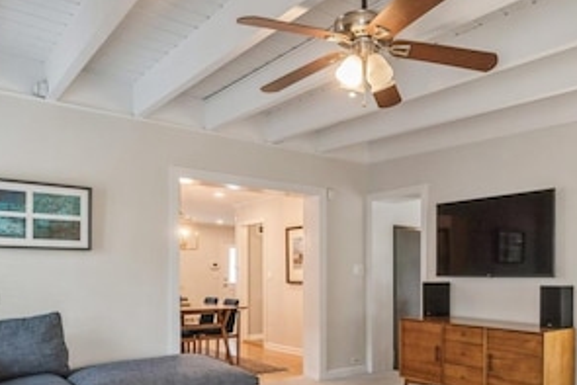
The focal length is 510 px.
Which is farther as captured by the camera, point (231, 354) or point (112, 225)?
point (231, 354)

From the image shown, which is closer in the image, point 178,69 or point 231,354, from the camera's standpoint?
point 178,69

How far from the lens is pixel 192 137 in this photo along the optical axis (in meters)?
5.11

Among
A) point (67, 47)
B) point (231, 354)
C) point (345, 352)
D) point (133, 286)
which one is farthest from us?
point (231, 354)

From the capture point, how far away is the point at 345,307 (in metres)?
5.76

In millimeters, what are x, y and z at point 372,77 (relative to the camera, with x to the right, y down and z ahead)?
(431, -544, 2578)

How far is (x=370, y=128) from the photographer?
5.03 meters

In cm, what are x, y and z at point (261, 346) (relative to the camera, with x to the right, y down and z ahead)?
(-42, 261, 845)

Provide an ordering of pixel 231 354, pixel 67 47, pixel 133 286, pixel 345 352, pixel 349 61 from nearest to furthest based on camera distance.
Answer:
pixel 349 61 < pixel 67 47 < pixel 133 286 < pixel 345 352 < pixel 231 354

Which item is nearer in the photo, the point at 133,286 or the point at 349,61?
the point at 349,61

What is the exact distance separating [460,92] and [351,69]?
71.8 inches

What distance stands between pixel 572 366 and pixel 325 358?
8.74 ft

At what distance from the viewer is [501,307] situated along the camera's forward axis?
4.41 m

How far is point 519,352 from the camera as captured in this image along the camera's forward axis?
3.64m

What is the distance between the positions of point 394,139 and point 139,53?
2.72 meters

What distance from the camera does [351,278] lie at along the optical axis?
585cm

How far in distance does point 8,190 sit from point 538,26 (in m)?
3.85

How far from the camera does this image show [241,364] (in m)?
6.65

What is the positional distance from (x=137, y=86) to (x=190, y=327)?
9.65 feet

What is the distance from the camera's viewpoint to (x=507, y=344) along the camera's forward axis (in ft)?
12.3

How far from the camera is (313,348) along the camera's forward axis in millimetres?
5618

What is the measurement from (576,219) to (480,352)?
135 cm

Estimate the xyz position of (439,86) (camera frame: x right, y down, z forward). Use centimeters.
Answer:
(106, -71, 356)
